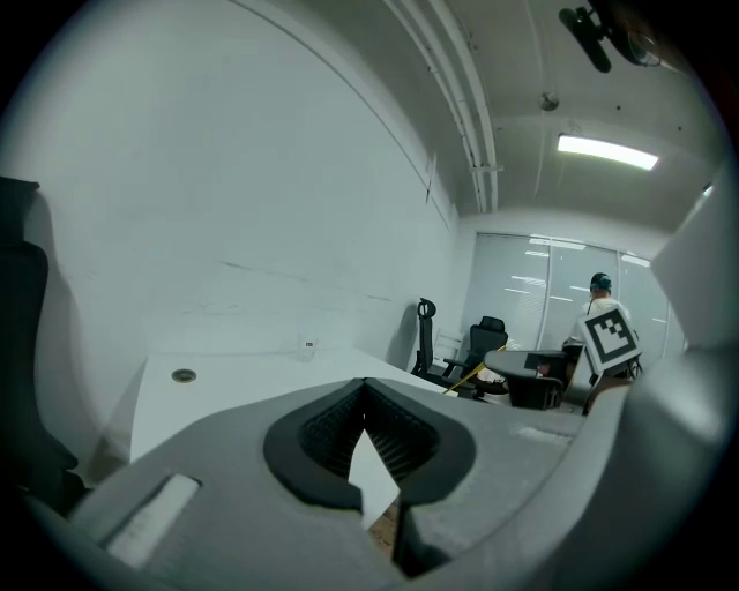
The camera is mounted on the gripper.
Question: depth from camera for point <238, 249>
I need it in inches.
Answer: About 19.2 inches from the camera.

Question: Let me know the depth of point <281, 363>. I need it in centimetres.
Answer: Its depth is about 58.3 centimetres.

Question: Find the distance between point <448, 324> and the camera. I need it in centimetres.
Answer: Close to 238.7 centimetres.

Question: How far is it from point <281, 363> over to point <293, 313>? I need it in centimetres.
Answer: ~20.5 centimetres

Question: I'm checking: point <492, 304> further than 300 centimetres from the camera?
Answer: no

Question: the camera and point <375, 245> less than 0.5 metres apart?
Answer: no

